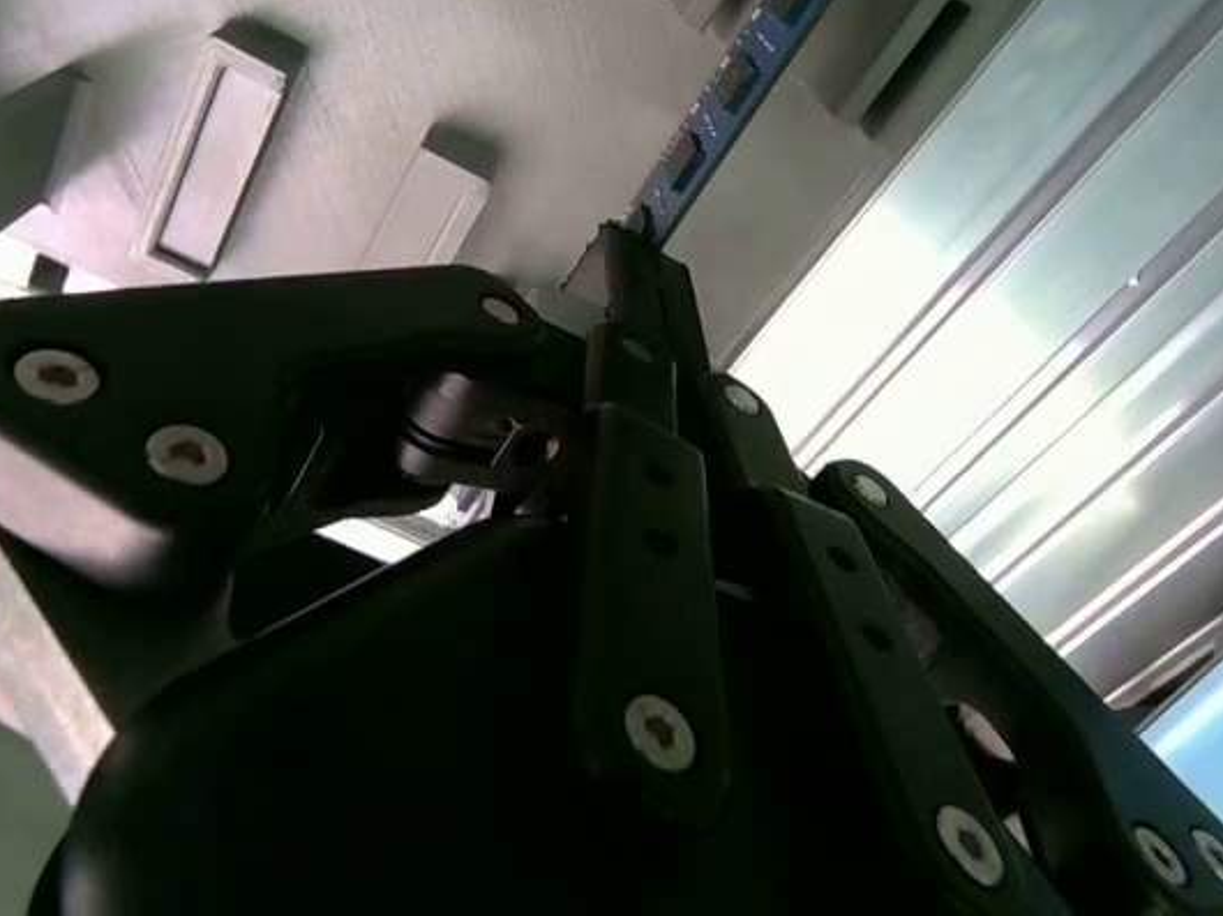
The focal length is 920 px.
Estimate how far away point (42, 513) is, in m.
0.070
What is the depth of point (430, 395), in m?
0.108
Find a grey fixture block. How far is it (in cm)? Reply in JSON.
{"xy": [252, 63], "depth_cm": 18.4}
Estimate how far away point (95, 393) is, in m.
0.076
